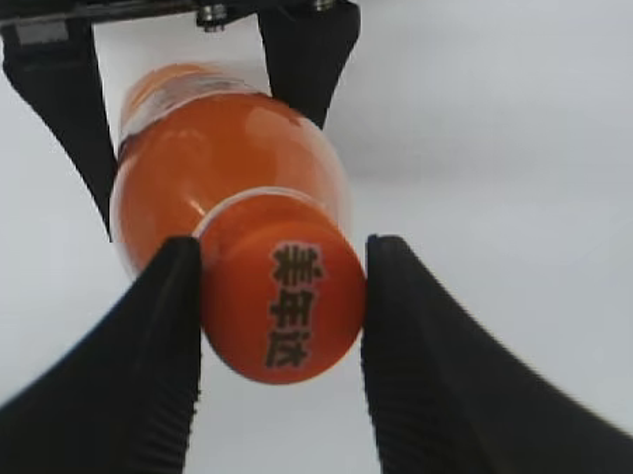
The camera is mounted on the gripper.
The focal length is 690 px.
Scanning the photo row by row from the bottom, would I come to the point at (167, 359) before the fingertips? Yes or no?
yes
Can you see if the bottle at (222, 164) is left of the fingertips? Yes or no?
yes
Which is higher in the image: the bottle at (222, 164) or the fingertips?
the bottle at (222, 164)
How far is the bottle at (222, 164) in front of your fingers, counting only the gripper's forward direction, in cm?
4 cm
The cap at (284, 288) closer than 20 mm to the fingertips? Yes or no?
yes
